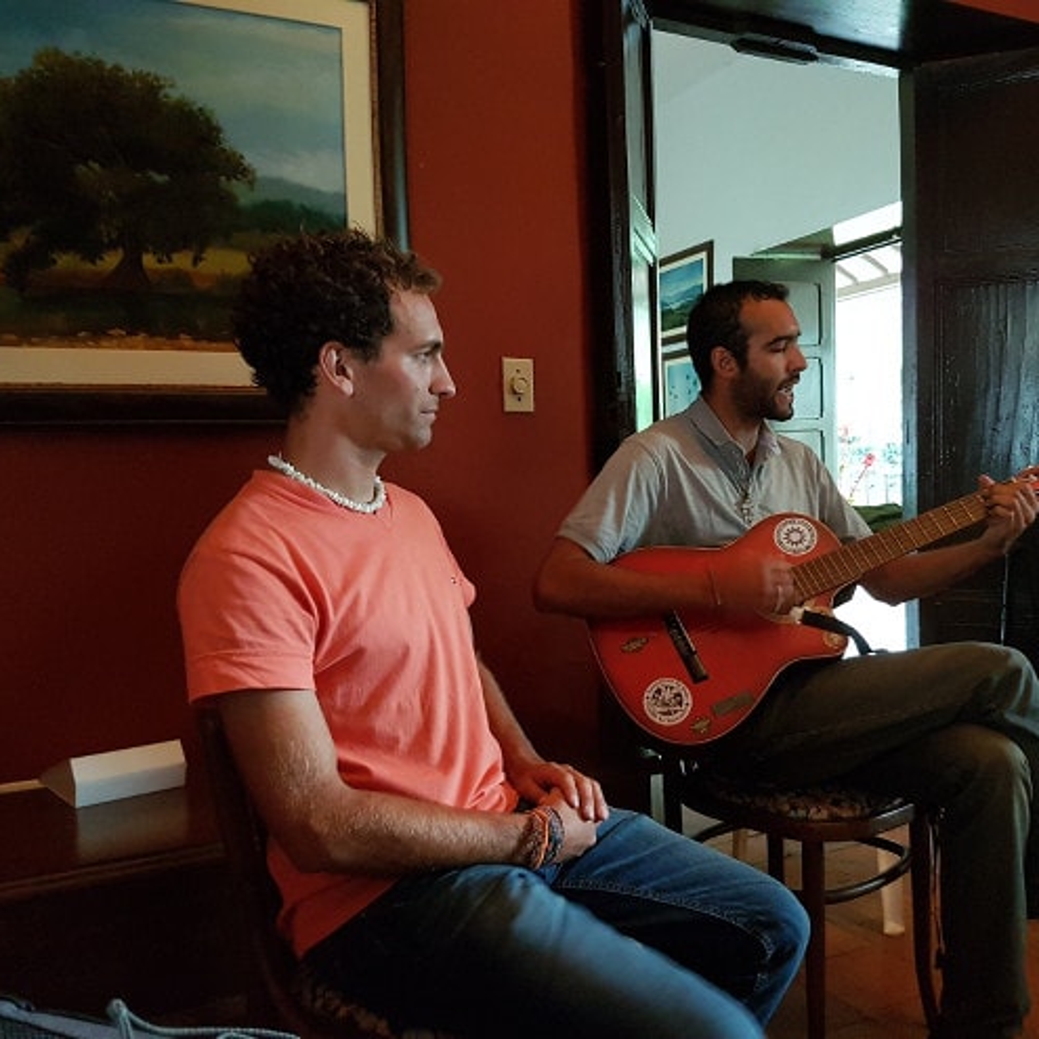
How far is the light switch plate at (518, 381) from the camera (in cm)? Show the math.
Edge pixels: (517, 357), (518, 413)
Actual size ≈ 11.2 cm
Size in the image = √((518 − 517)² + (413 − 357)²) = 56 px
Focal length ≈ 1000 px
Depth = focal length × actual size / size in the image = 1000 × 11.2 / 56 = 200.0 cm
